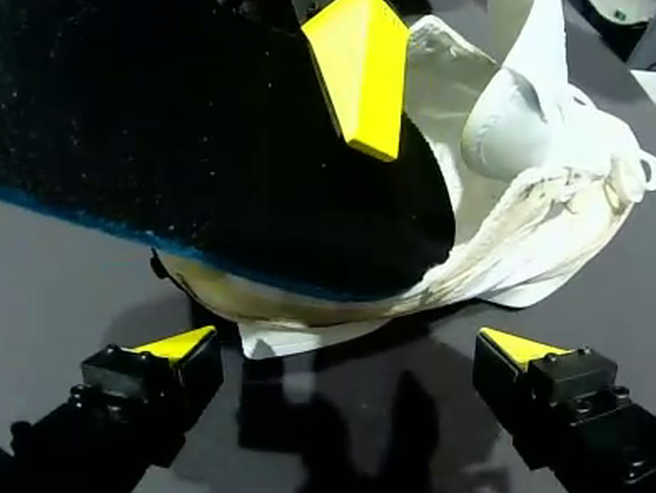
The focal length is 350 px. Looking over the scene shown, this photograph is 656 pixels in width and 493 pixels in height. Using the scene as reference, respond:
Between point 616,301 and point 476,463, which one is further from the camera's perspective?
point 616,301

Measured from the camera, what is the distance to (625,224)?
0.198 metres

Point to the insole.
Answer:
(94, 109)

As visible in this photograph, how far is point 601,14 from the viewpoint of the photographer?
1097mm

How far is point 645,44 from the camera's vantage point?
0.626 metres

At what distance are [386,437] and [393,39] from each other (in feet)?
0.579

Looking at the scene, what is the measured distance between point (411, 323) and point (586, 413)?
0.426ft

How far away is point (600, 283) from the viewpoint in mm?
185

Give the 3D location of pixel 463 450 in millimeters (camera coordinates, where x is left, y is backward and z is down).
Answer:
(-69, -158, 113)

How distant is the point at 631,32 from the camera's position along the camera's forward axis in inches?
40.82

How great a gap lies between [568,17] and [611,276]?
1.162 feet

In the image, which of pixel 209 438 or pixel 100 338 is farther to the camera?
pixel 100 338

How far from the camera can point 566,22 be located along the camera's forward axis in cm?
29.6

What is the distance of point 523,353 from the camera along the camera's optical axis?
91mm

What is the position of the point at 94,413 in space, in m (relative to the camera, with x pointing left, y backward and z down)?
(0.047, -0.054, 0.035)

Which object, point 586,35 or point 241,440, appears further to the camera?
point 586,35

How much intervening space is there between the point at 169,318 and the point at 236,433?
0.076 metres

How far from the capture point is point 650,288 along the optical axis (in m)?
0.179

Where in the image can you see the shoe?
(526, 159)
